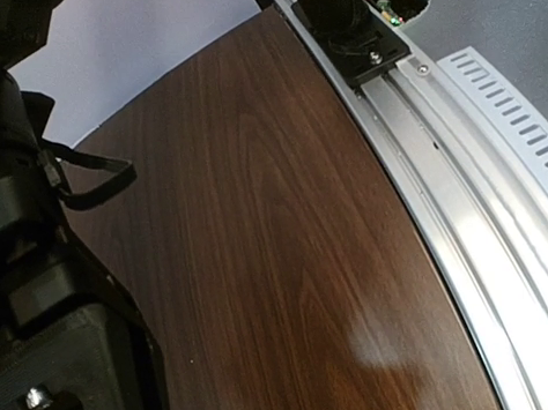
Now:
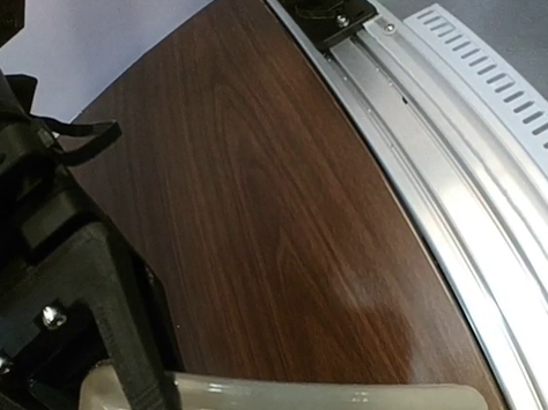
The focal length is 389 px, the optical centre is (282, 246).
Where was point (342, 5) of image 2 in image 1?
[375, 41]
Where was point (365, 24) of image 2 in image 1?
[398, 63]
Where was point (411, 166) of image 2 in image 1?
[440, 216]
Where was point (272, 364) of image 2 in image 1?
[289, 408]
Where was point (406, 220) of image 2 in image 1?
[433, 271]
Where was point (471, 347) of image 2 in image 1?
[491, 402]
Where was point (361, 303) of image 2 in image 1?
[384, 353]
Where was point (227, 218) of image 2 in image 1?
[248, 255]
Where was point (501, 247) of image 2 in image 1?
[526, 304]
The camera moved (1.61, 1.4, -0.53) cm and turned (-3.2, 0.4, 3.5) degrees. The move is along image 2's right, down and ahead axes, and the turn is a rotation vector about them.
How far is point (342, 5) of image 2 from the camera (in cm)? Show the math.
In image 1: (375, 41)
Lens distortion: too large to triangulate
Depth ~ 32.9 cm
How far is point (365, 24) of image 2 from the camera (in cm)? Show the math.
In image 1: (398, 63)
Lens distortion: too large to triangulate
Depth ~ 31.5 cm
